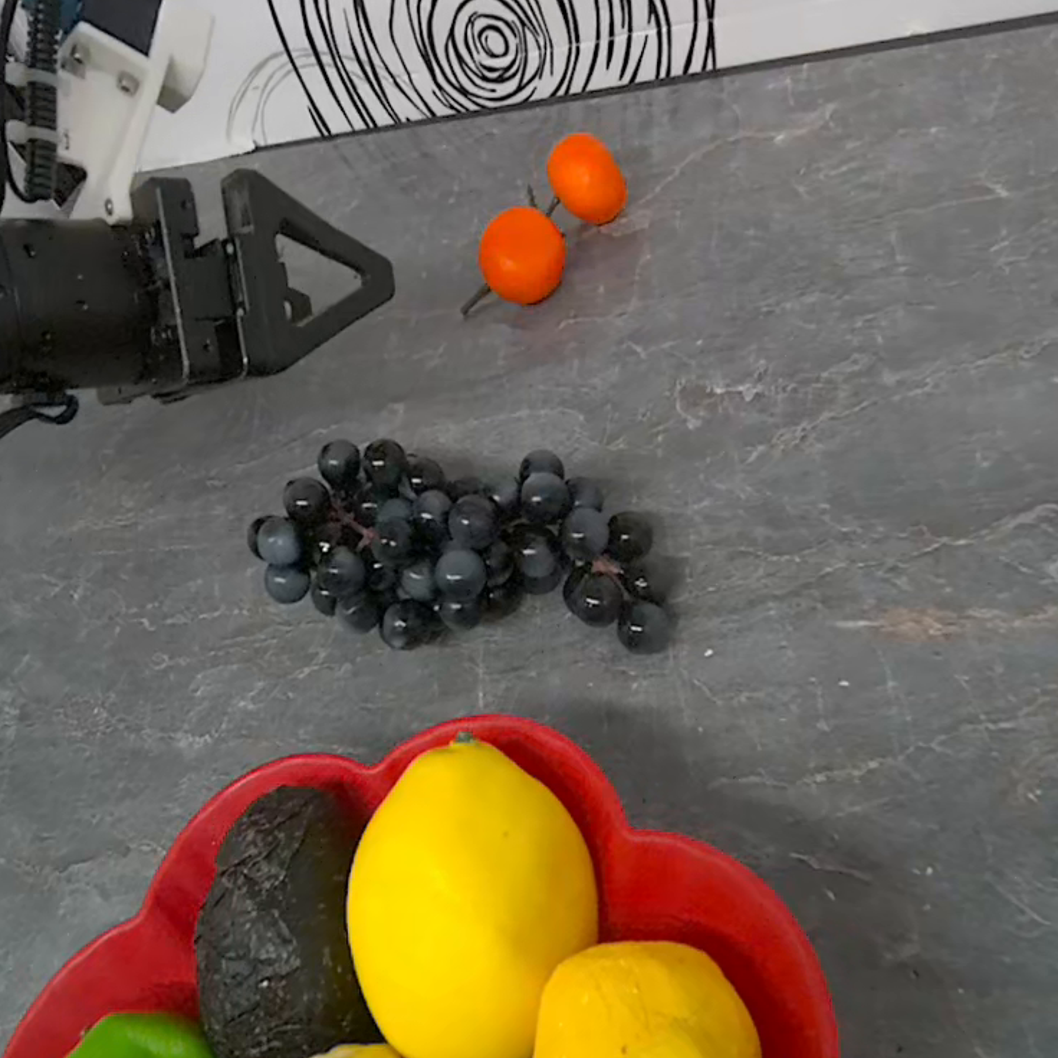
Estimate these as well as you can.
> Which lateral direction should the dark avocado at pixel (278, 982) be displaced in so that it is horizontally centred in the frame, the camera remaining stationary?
Right.
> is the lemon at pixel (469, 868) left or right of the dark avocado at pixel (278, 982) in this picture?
Right.
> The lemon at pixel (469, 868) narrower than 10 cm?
Yes.
